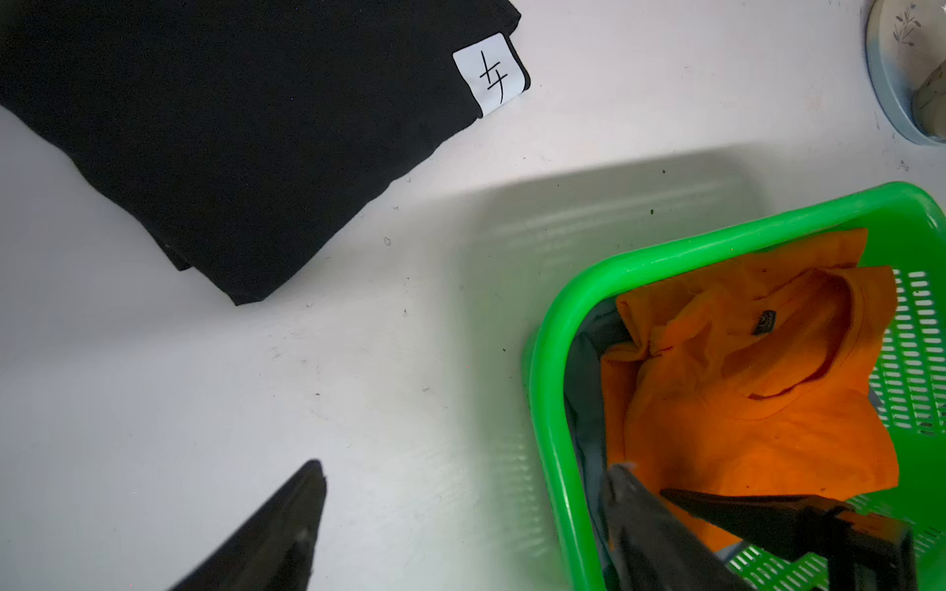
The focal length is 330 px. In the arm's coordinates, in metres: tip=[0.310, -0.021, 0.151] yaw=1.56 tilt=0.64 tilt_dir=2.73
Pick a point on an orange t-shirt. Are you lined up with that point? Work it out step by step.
Orange t-shirt: at (737, 413)
Spot straight below the gripper: (412, 391)
Offset right in the image ≈ 0.208 m
Offset up in the image ≈ -0.014 m
Image right, in the arm's axes = (cos(yaw), sin(yaw)) = (cos(1.56), sin(1.56)) = (0.011, 1.000)
Image up, in the arm's axes = (-sin(yaw), cos(yaw)) = (-1.000, 0.011)
Move = offset right × image right + offset up × image up = 0.208 × (0.011, 1.000) + (-0.014) × (-1.000, 0.011) = (0.016, 0.208) m
Target = tip + move = (0.310, -0.021) + (0.016, 0.208) = (0.326, 0.187) m
Length of the move = √(0.016² + 0.208²) = 0.209 m
Lined up (within 0.02 m)? 0.209 ≥ 0.02, so no
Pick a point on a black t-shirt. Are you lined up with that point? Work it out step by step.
Black t-shirt: at (241, 117)
Spot straight below the gripper: (412, 391)
Offset right in the image ≈ -0.107 m
Offset up in the image ≈ 0.159 m
Image right, in the arm's axes = (cos(yaw), sin(yaw)) = (cos(1.56), sin(1.56)) = (0.011, 1.000)
Image up, in the arm's axes = (-sin(yaw), cos(yaw)) = (-1.000, 0.011)
Move = offset right × image right + offset up × image up = -0.107 × (0.011, 1.000) + 0.159 × (-1.000, 0.011) = (-0.160, -0.105) m
Target = tip + move = (0.310, -0.021) + (-0.160, -0.105) = (0.150, -0.126) m
Length of the move = √((-0.160)² + (-0.105)²) = 0.191 m
Lined up (within 0.02 m)? 0.191 ≥ 0.02, so no
